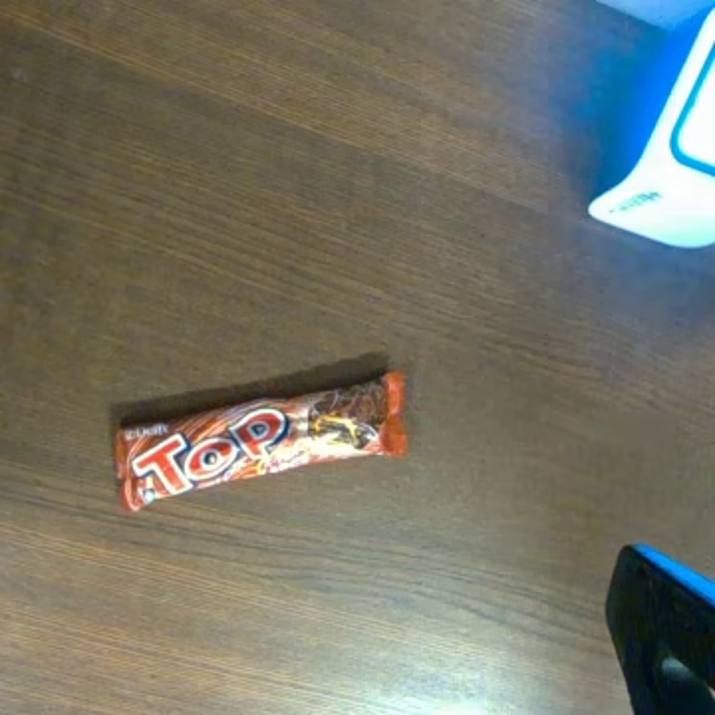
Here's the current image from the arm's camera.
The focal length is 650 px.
Q: so is the red snack packet left of the tool tip or what
Format: JSON
A: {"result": true}
Q: What is the remaining forward travel for the fingers to reach the red snack packet (cm)? Format: JSON
A: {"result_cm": 25.0}
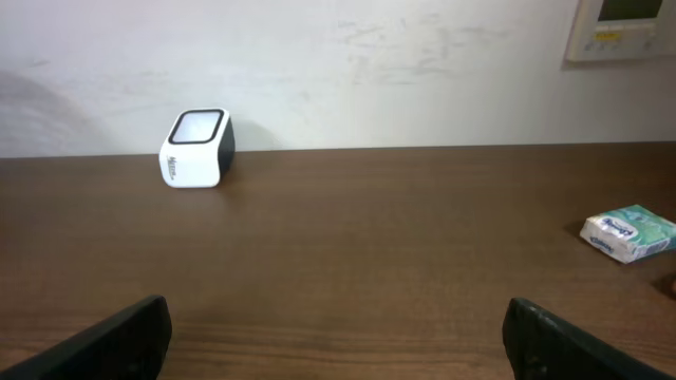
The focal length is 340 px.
Q: so is the teal packet left of the tool tip or what
Format: JSON
A: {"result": false}
Q: What is the remaining forward travel for the fingers to reach the teal packet (cm)? Format: JSON
A: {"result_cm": 22.2}
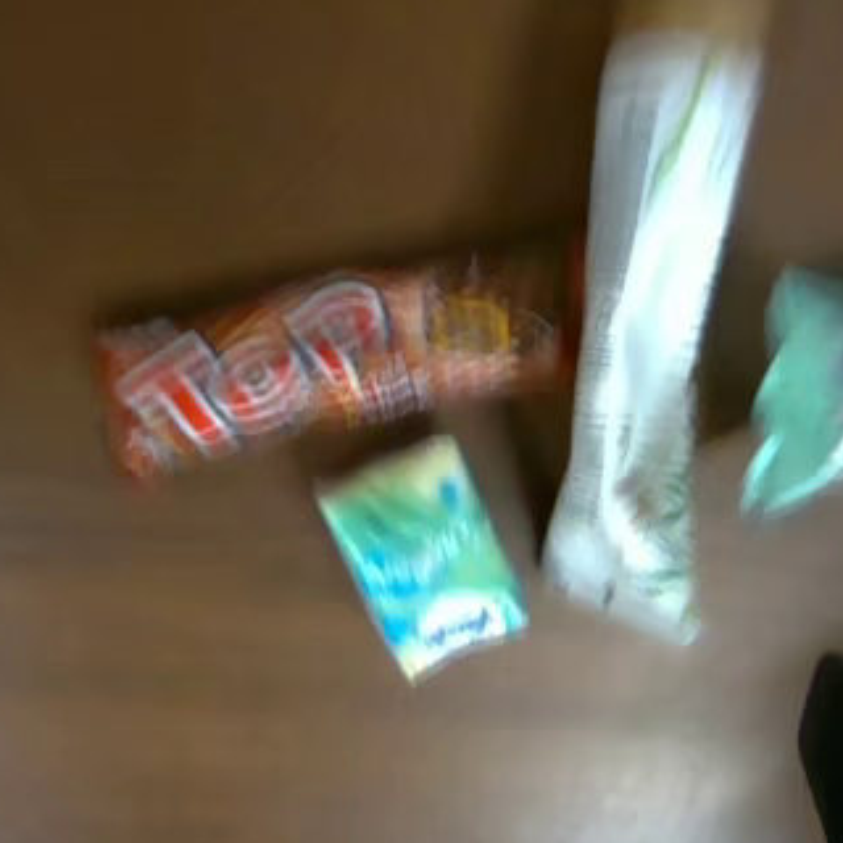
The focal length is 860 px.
Q: What is the remaining forward travel for the fingers to reach the red snack packet near x=364, y=346 (cm)? Format: JSON
A: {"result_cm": 19.9}
